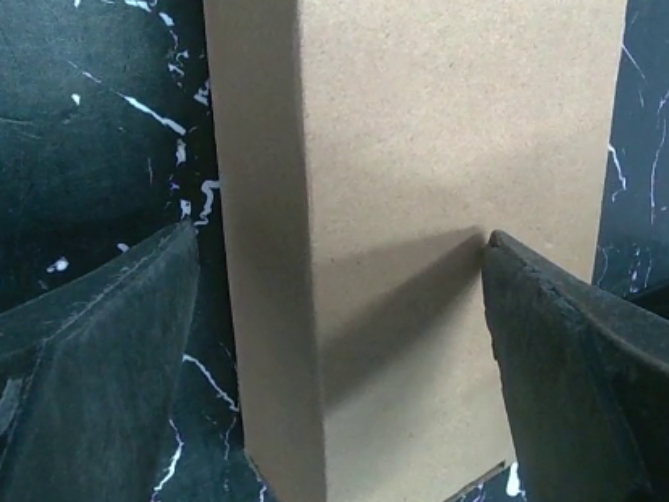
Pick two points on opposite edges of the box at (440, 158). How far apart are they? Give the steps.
True span: about 9.9 cm
Edge pixels: (220, 158), (605, 158)
Span in the image = 605 - 220 = 385 px
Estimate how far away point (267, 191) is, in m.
0.13
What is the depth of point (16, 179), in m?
0.14
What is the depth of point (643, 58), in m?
0.26
